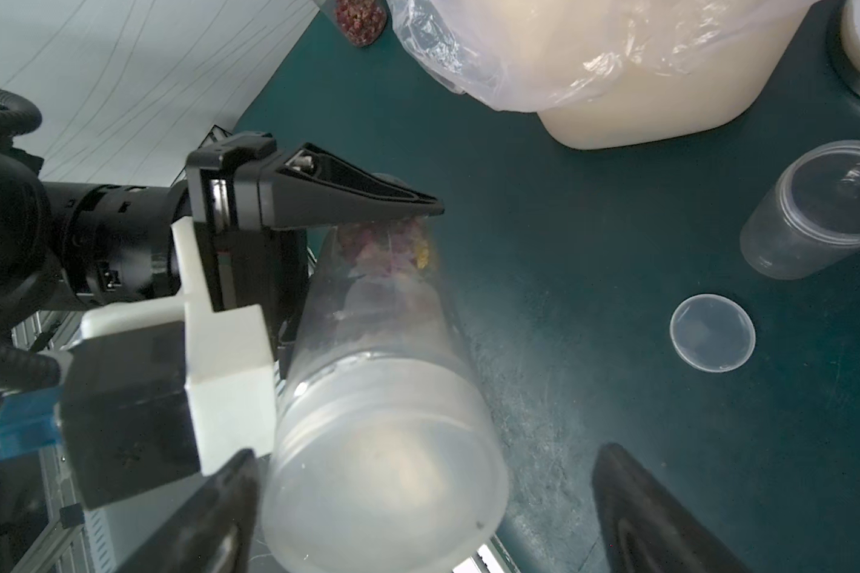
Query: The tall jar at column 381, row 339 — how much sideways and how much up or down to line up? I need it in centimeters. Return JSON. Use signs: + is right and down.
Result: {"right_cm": -1.1, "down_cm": -2.4}
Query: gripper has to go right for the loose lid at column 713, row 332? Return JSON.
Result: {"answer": true}
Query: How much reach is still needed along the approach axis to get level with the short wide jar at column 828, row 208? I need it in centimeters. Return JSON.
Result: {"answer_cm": 15.5}
